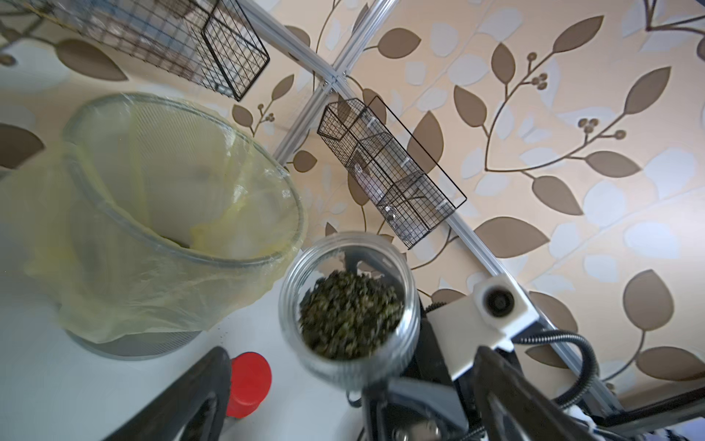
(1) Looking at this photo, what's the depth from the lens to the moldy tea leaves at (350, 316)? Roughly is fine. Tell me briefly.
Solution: Estimated at 16 cm.
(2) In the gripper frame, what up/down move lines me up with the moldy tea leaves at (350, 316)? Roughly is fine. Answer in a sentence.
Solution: Shift 3 cm down.
